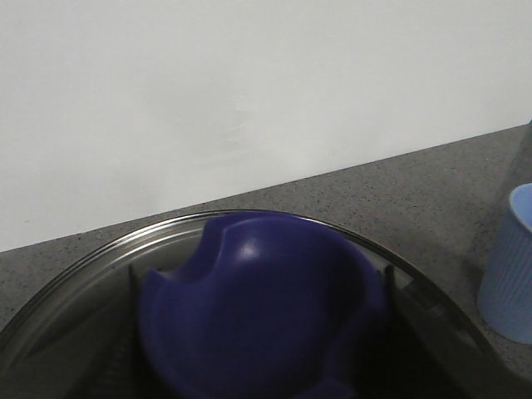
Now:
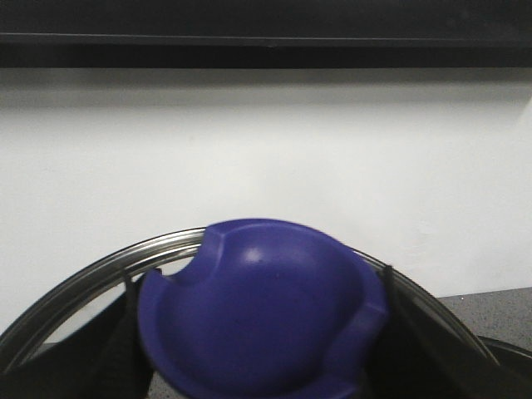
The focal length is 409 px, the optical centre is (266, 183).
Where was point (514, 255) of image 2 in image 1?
[348, 129]
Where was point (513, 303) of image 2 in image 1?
[348, 182]
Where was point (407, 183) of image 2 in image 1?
[207, 41]
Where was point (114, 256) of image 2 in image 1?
moved
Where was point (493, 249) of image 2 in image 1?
[324, 124]
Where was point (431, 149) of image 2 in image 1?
out of view
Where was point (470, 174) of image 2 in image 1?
[287, 28]
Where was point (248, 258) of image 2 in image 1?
moved
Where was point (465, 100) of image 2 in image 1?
out of view
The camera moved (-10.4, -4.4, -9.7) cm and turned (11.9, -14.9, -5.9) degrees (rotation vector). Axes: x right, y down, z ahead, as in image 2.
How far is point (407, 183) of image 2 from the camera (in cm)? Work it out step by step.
Same point in image 1: (207, 41)
Lens distortion: small
Corrected for the turn = (207, 41) rotated by (-11.9, 14.9, 5.9) degrees = (324, 132)
Parallax in x = 324 - 407 = -83 px
Pixels from centre = 324 - 266 = 58 px
Depth = (focal length * move right - pixels from centre * move ahead) / parallax = (409 * (-10.4) - 58 * (-9.7)) / (-83) = (-4253.6 - (-562.6)) / (-83) = -3691 / (-83) = 44.5 cm
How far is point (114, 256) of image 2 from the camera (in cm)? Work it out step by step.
Same point in image 1: it moved, so can't triangulate
Estimated depth: about 18.5 cm
